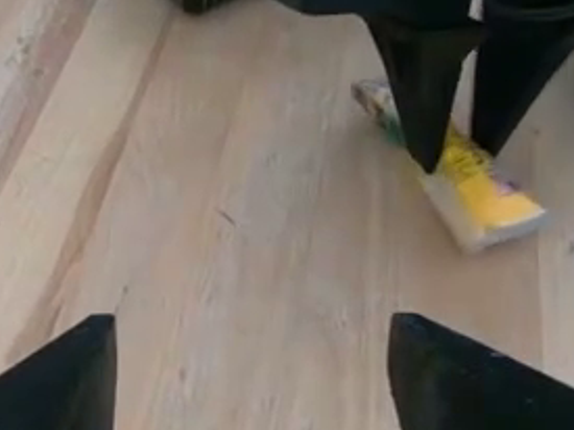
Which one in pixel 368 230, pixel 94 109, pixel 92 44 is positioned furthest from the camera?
pixel 92 44

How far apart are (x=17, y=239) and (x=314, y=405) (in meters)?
0.14

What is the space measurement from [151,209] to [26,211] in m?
0.06

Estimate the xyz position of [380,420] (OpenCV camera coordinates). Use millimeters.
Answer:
(33, 74, 252)

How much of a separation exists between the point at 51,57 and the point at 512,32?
0.22m

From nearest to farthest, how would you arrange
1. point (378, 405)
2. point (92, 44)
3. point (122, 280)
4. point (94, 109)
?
point (378, 405) < point (122, 280) < point (94, 109) < point (92, 44)

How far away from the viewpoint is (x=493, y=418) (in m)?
0.08

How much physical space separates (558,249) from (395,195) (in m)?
0.07

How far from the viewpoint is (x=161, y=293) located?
0.897 ft

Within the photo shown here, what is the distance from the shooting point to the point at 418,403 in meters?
0.10

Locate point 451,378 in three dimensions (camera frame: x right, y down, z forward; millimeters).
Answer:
(20, 21, 89)

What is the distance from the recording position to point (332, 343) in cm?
26.7

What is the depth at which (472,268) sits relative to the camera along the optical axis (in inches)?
11.53

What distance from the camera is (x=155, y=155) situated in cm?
31.4

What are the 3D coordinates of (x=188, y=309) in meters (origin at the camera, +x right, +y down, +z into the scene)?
(-0.040, 0.038, 0.270)

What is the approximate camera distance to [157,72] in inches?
13.65

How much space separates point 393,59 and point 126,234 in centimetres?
13.2

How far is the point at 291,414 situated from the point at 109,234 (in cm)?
10.8

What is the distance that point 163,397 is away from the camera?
0.815ft

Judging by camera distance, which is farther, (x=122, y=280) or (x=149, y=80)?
(x=149, y=80)

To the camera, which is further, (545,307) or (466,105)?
(466,105)

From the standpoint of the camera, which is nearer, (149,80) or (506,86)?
(506,86)

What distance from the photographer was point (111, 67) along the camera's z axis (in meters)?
0.35
